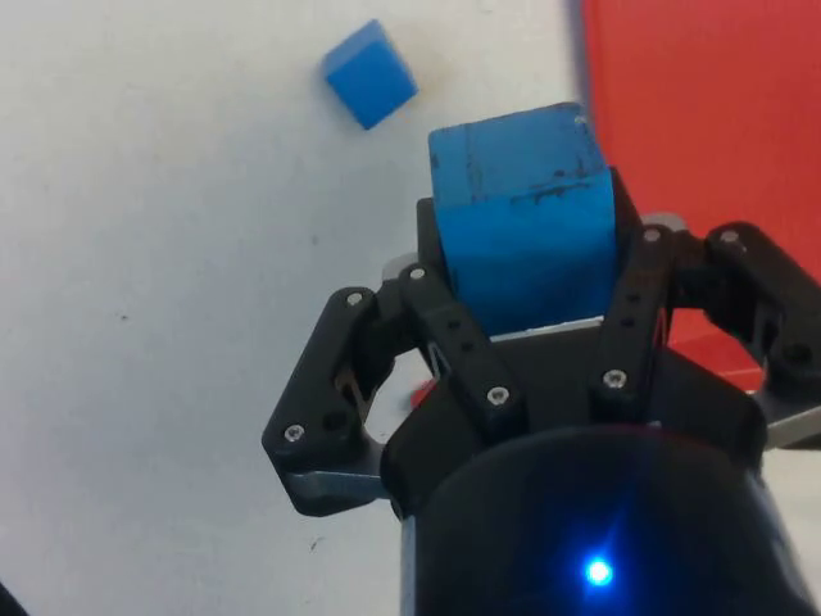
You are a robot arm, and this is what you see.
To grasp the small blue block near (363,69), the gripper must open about 0.030 m.
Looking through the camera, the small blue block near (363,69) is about 0.330 m away.
